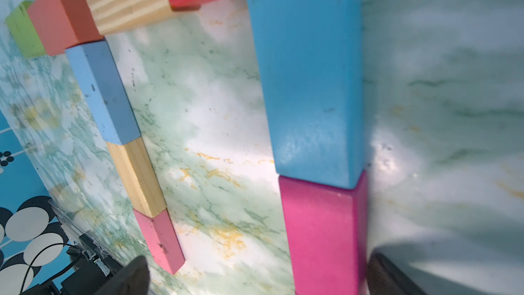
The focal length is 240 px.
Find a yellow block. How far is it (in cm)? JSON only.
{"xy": [131, 156], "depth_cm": 15.6}
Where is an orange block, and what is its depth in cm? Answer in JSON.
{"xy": [60, 15], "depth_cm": 12.9}
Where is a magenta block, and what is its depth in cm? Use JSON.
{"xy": [156, 227], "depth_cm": 17.6}
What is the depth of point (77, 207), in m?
0.36
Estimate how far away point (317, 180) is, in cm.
7.5
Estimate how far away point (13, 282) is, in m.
0.56
